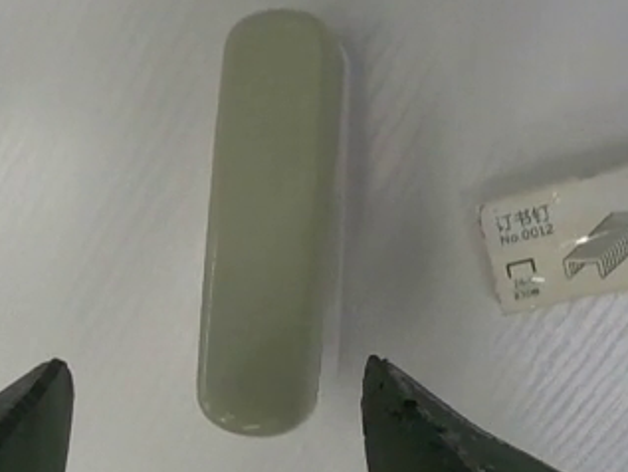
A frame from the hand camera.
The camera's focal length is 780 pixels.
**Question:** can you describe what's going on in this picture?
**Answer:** a long, rounded object lies on a pale surface, with a small printed box partly in view at the right edge. the box has chinese writing and a drawing of staples on it. two dark gripper fingers poke in from the bottom of the view.

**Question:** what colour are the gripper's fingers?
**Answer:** they're black.

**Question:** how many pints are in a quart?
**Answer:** two pints

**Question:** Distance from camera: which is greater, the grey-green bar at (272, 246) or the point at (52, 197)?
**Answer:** the point at (52, 197)

